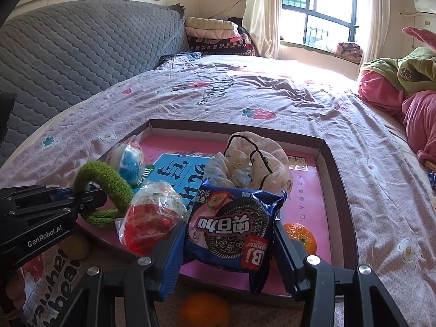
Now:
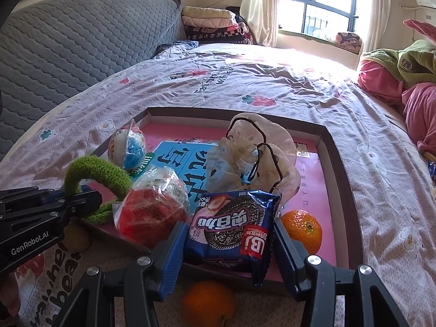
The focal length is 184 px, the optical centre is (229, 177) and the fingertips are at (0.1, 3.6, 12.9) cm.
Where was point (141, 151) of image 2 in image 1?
[138, 167]
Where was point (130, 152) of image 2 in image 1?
[127, 167]
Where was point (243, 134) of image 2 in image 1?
[241, 148]
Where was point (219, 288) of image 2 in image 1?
[215, 300]
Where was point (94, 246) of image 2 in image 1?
[94, 255]
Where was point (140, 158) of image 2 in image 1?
[136, 173]
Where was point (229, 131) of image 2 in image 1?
[227, 146]
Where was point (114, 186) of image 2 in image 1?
[115, 197]
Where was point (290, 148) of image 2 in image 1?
[287, 163]
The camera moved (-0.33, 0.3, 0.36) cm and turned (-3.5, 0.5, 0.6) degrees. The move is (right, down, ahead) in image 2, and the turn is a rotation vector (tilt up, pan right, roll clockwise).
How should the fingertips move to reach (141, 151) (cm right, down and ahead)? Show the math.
Match in image 1: (138, 167)
Lens distortion: small
With the camera's turn undone = (138, 167) rotated by (3.5, -0.5, -0.6) degrees = (135, 157)
Disparity in x = 135 − 141 = -6 px, too small to triangulate
Depth by eye ≈ 19.3 cm
Right of the camera ≈ -10.1 cm
Down from the camera ≈ -3.0 cm
Offset = (right, down, depth) − fingertips = (-10.1, -3.0, 19.3) − (0.1, 3.6, 12.9) = (-10.2, -6.6, 6.4) cm
Is that point where the fingertips would close? no
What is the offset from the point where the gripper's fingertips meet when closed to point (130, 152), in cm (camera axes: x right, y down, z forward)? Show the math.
Match in image 1: (127, 167)
Lens distortion: too large to triangulate
Depth by eye ≈ 17.8 cm
Right of the camera ≈ -10.8 cm
Down from the camera ≈ -2.8 cm
Offset = (right, down, depth) − fingertips = (-10.8, -2.8, 17.8) − (0.1, 3.6, 12.9) = (-10.9, -6.4, 4.9) cm
Is that point where the fingertips would close? no
